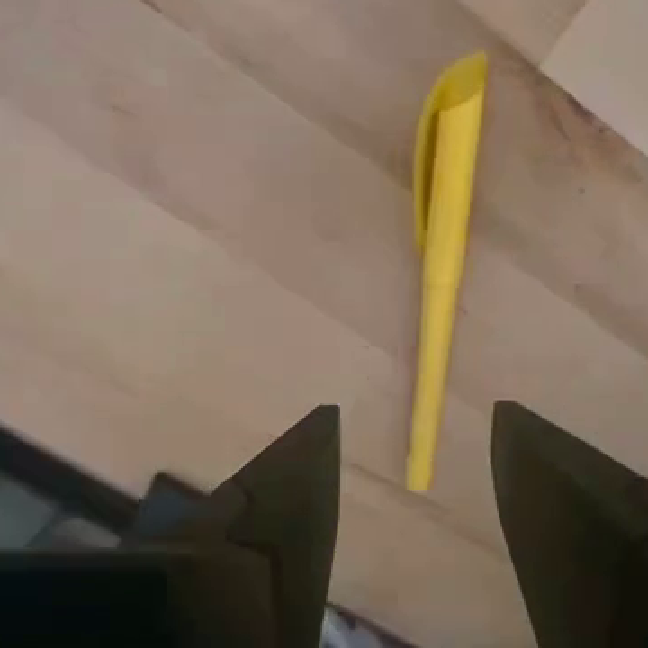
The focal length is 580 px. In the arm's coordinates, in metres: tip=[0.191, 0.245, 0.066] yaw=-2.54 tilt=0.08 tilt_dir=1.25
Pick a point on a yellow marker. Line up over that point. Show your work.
Yellow marker: at (443, 252)
Going straight down, the gripper lands at: (413, 284)
Error right in the image ~ 0.008 m
Error up in the image ~ 0.013 m
Image right, in the arm's axes = (cos(yaw), sin(yaw)) = (cos(-2.54), sin(-2.54)) = (-0.824, -0.566)
Image up, in the arm's axes = (-sin(yaw), cos(yaw)) = (0.566, -0.824)
Move = error right * image right + error up * image up = 0.008 * (-0.824, -0.566) + 0.013 * (0.566, -0.824) = (0.001, -0.015) m
Target = tip + move = (0.191, 0.245) + (0.001, -0.015) = (0.192, 0.230) m
Length of the move = sqrt(0.001**2 + (-0.015)**2) = 0.015 m
Lined up before the move (within 0.02 m)? 0.015 < 0.02, so yes
